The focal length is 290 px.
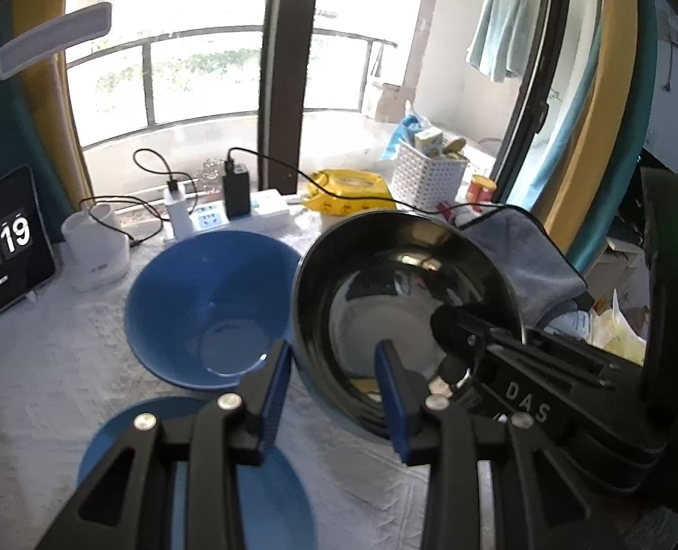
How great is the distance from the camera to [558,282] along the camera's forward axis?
31.9cm

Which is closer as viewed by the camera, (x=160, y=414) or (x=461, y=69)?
(x=160, y=414)

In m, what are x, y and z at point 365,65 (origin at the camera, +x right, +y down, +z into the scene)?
(0.209, -1.572, 1.742)

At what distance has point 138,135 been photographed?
129.1 cm

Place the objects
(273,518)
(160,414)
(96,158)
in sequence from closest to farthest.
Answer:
(273,518) < (160,414) < (96,158)

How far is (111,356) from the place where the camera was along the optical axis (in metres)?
0.228

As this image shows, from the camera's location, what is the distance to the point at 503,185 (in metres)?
0.922

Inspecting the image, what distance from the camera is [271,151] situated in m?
0.487

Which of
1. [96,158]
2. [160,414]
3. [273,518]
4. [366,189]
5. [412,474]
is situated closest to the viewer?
[273,518]

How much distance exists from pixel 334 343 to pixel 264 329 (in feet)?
0.502

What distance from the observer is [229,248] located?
0.899ft

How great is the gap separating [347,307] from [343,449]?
0.141 m

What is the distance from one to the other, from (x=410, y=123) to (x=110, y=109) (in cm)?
180.7

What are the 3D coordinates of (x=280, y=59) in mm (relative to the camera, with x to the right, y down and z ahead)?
(-93, -351, 367)

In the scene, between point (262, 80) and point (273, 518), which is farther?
point (262, 80)

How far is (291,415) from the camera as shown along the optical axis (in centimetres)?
23.2

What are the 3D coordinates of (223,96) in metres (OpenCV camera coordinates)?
(-0.718, -1.128, 1.462)

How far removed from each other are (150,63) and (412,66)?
1.779 meters

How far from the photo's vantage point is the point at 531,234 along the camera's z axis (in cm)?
38.7

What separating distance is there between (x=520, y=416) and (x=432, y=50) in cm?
242.4

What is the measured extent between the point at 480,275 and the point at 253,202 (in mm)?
351

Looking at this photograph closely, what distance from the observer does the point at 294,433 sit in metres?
0.220

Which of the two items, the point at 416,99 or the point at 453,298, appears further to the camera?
the point at 416,99
